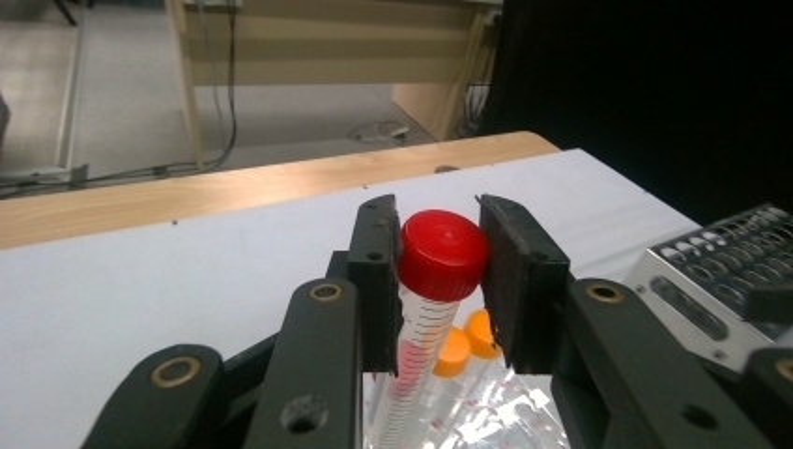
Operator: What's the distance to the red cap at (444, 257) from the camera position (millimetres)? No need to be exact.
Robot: 96
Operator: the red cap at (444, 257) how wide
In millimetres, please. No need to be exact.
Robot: 20
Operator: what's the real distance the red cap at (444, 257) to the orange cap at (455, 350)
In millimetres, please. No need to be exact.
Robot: 92
